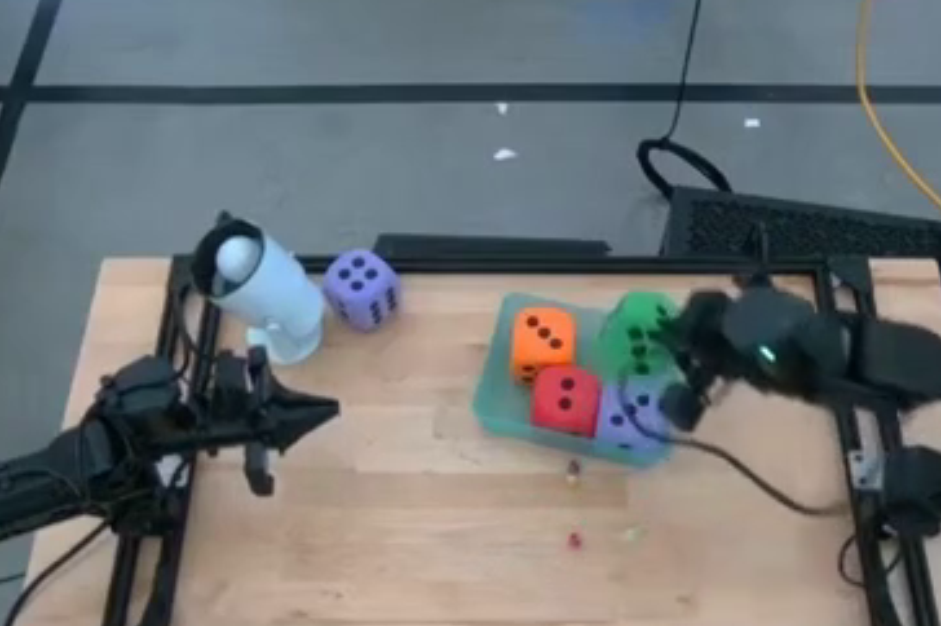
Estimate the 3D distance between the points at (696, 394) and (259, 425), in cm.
45.4
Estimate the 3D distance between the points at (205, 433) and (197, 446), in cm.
2.0
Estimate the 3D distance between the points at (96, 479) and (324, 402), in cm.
24.4
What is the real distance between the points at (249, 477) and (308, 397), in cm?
12.2
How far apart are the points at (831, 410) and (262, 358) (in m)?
0.598
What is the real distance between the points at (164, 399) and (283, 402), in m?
0.140
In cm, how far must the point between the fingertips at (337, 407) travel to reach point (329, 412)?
1.5
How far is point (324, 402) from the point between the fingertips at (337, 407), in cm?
1.5
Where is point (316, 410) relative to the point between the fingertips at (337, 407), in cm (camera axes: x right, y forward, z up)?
-2.0, -1.5, -0.2
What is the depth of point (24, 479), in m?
0.825
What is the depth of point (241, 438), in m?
0.888
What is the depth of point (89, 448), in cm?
85.0
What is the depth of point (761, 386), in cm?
77.1
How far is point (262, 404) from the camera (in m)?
0.916
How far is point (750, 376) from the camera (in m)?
0.772
